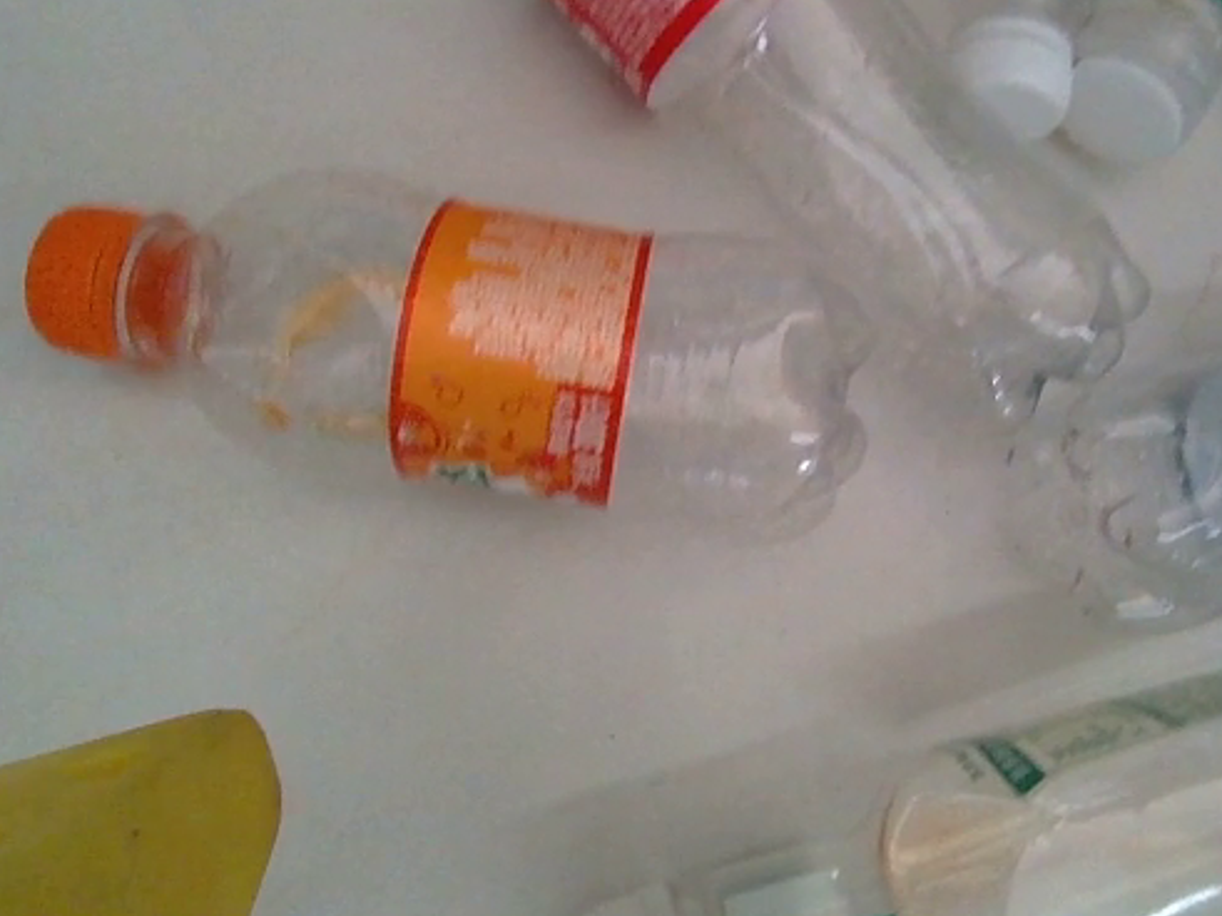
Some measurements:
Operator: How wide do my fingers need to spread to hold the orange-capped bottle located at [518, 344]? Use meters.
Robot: 0.052 m
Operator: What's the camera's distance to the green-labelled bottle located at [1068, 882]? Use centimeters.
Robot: 19.3 cm
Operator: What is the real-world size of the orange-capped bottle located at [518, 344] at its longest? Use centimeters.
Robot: 15.2 cm
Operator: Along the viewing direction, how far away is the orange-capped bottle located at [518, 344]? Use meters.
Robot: 0.171 m
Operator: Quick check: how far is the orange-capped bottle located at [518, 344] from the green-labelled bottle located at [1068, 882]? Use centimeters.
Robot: 15.0 cm
